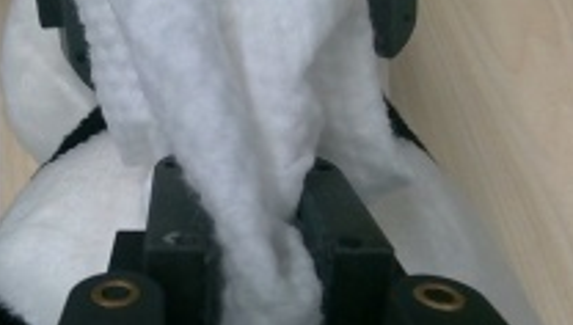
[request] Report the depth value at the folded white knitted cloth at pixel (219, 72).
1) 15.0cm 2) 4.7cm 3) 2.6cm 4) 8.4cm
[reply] 4
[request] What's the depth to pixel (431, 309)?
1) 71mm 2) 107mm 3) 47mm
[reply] 1
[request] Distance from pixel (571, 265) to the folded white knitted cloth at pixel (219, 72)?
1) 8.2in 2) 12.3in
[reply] 1
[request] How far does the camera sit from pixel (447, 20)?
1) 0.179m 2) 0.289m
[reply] 2
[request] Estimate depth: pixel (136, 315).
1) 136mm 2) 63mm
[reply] 2
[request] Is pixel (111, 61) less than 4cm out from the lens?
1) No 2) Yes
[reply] 1
